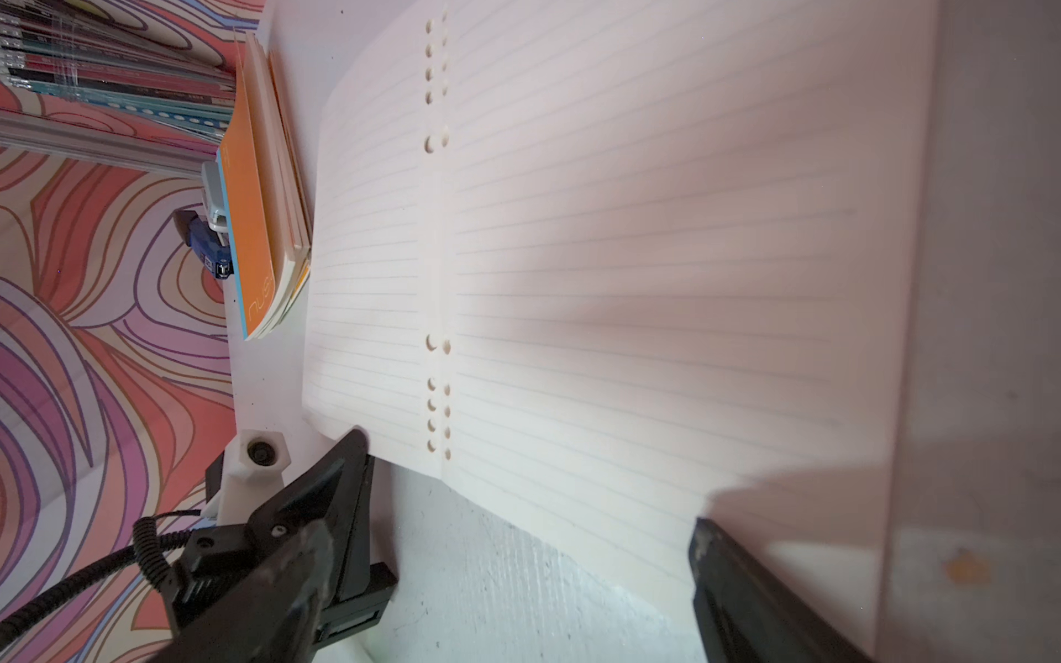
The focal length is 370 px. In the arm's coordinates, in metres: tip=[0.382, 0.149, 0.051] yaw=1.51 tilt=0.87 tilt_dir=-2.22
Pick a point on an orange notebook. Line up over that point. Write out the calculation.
Orange notebook: at (256, 279)
Where the gripper would land: (598, 494)
Offset right in the picture ≈ -0.348 m
Offset up in the picture ≈ 0.088 m
Picture right, in the arm's axes = (cos(yaw), sin(yaw)) = (cos(1.51), sin(1.51)) = (0.061, 0.998)
Picture up, in the arm's axes = (-sin(yaw), cos(yaw)) = (-0.998, 0.061)
Move = offset right × picture right + offset up × picture up = -0.348 × (0.061, 0.998) + 0.088 × (-0.998, 0.061) = (-0.109, -0.342) m
Goal = tip + move = (0.382, 0.149) + (-0.109, -0.342) = (0.273, -0.193) m
Length of the move = √((-0.109)² + (-0.342)²) = 0.359 m
Lined up before the move (within 0.02 m)? 0.359 ≥ 0.02, so no
